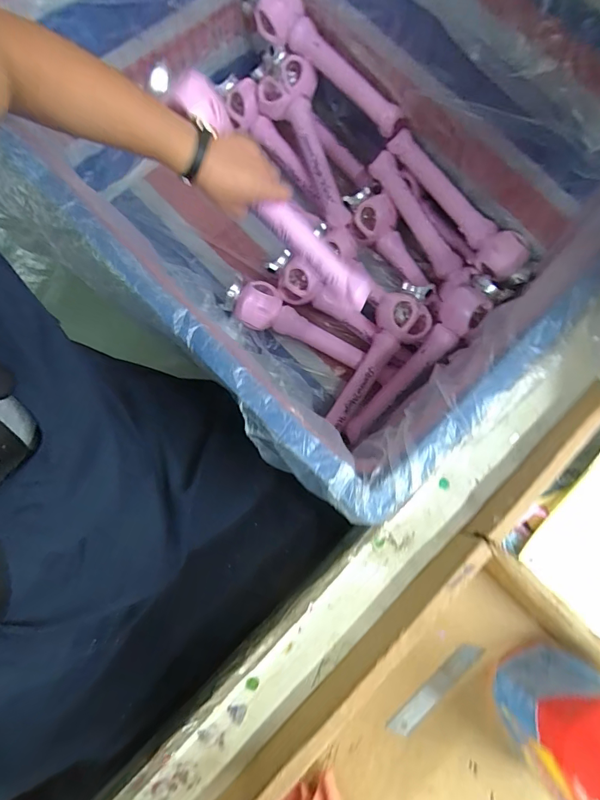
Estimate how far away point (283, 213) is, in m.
0.487
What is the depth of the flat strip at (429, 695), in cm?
34.4
